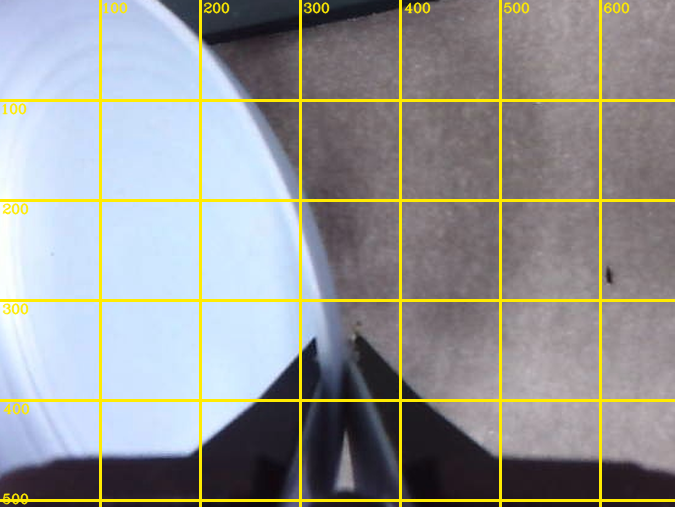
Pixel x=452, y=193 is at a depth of 22 centimeters.
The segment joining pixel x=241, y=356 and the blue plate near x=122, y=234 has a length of 6 centimeters.
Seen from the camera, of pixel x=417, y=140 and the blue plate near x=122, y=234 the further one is pixel x=417, y=140.
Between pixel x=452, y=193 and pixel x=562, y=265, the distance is 5 centimeters.
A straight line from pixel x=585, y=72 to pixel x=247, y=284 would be 15 centimeters long.
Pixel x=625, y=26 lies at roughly 20 centimeters from the camera.
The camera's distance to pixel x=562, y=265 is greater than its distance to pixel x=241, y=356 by 4 centimeters.
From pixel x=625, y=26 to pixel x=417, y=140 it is 9 centimeters.
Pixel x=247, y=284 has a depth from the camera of 16 centimeters.
